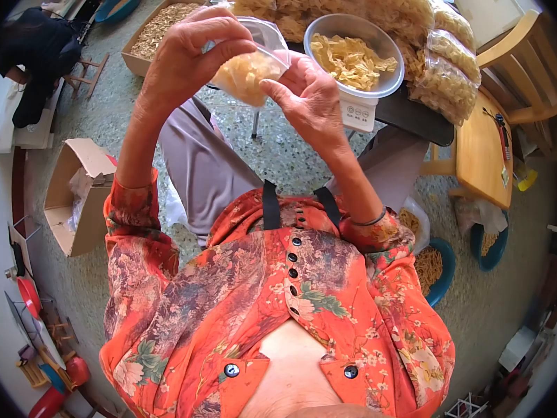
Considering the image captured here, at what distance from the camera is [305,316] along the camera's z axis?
189mm

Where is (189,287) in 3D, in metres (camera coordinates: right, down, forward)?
(-0.112, 0.100, 0.242)

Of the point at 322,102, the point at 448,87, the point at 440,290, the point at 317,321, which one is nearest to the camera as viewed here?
the point at 317,321

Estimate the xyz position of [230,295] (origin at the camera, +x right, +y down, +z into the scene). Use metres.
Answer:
(-0.054, 0.098, 0.225)

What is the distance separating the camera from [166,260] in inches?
11.57

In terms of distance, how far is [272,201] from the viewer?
46.2 centimetres

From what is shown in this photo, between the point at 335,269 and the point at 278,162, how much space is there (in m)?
0.659

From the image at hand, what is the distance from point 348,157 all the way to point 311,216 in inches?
6.46

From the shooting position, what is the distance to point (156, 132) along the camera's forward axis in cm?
19.3

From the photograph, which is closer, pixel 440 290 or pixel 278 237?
pixel 278 237

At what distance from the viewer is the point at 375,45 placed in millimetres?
334

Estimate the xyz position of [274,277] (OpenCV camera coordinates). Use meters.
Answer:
(-0.005, 0.076, 0.229)

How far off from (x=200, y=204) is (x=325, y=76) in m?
0.323

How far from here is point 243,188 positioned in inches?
17.91

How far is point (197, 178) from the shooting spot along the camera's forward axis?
389mm

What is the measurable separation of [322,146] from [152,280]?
25.2cm

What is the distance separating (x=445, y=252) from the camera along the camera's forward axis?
83.2 cm

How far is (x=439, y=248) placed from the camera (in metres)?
0.873

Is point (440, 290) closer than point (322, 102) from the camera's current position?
No

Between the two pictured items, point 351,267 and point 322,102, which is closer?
point 322,102

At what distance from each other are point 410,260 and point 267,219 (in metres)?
0.261

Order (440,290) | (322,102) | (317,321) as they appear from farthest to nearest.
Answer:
(440,290) → (322,102) → (317,321)

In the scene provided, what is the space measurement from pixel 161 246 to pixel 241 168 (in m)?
0.257
